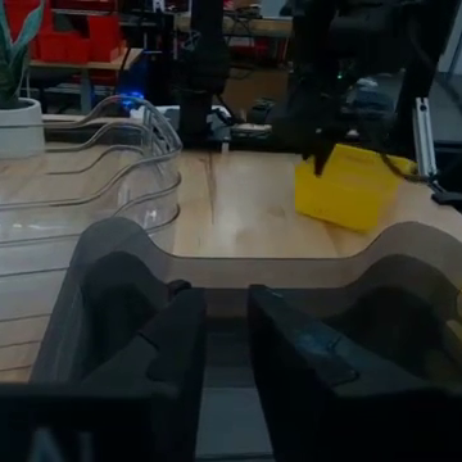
Question: How wide is the yellow basket located at column 344, row 198 from the gripper's point of view (metres)? Tell me briefly.
Answer: Best guess: 0.123 m.

Question: What depth would a depth sensor at the camera report for the yellow basket located at column 344, row 198 (metres)? Tell me briefly.
Answer: Maybe 0.515 m.

